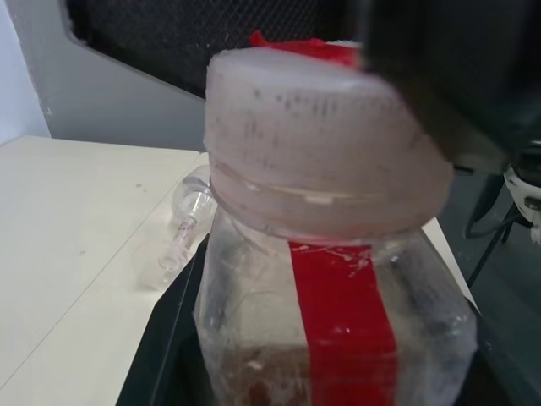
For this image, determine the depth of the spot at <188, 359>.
Its depth is about 6.1 centimetres.
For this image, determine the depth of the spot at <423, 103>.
Its depth is about 6.9 centimetres.
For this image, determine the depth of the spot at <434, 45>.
Its depth is about 6.3 centimetres.
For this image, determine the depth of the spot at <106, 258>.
Its depth is about 36.5 centimetres.
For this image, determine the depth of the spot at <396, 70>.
Its depth is about 6.5 centimetres.
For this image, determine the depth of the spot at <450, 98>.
Its depth is about 6.7 centimetres.
